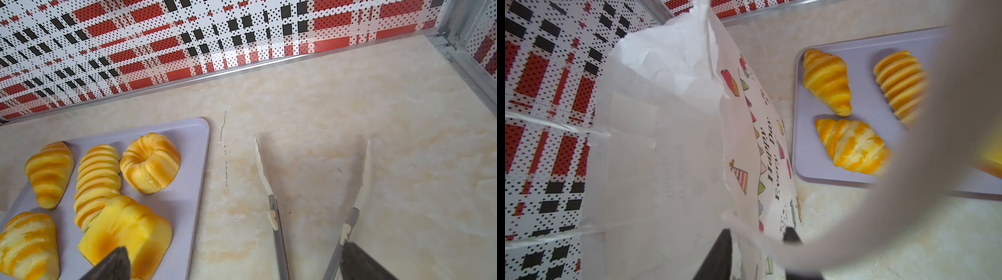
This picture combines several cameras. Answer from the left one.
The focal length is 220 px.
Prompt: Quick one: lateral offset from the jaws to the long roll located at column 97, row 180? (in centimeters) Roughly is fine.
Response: left: 22cm

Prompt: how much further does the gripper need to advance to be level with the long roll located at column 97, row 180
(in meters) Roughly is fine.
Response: 0.22m

